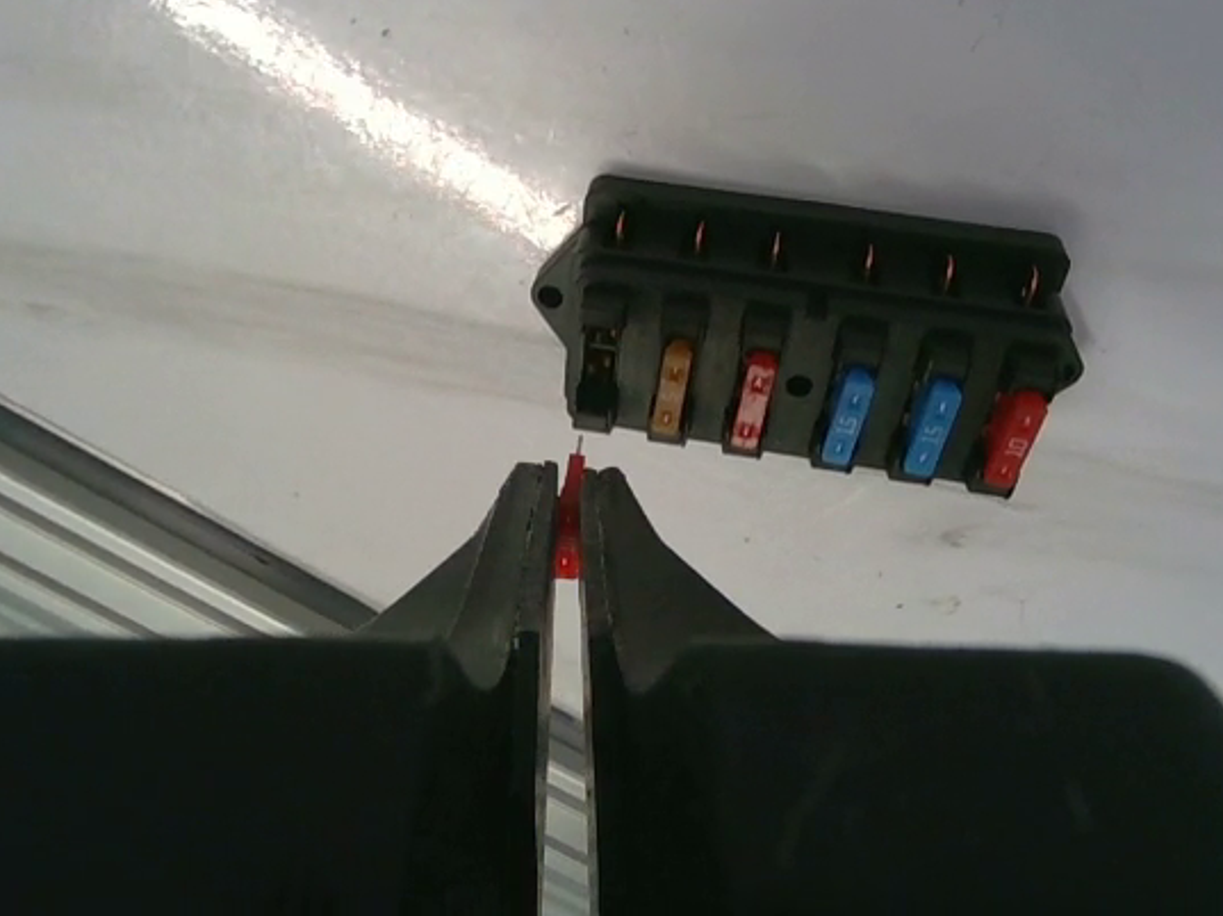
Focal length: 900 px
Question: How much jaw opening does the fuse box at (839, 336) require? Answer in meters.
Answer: About 0.051 m.

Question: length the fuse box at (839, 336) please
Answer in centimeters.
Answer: Probably 11.1 cm.

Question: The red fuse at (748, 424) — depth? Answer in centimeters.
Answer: Looks like 17.1 cm.

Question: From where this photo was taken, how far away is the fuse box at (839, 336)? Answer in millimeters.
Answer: It's 166 mm away.

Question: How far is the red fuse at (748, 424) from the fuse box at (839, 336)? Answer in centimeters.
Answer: ~2.4 cm

